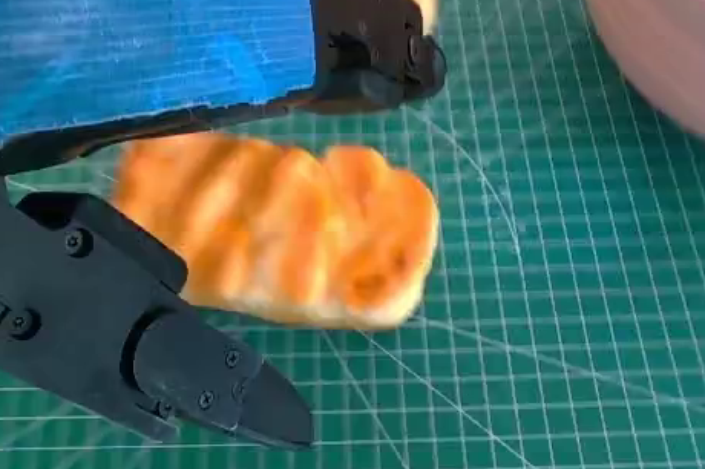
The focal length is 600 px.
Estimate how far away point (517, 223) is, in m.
0.232
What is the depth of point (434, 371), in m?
0.210
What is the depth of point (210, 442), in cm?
20.1
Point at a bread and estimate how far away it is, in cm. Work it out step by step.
Location: (293, 230)
Edges: (264, 319), (281, 146)
Span in the image = sqrt((281 - 264)**2 + (319 - 146)**2) = 174 px
Actual span ~ 5.5 cm
Distance = focal length * actual span / span in the image = 600 * 5.5 / 174 = 19.0 cm
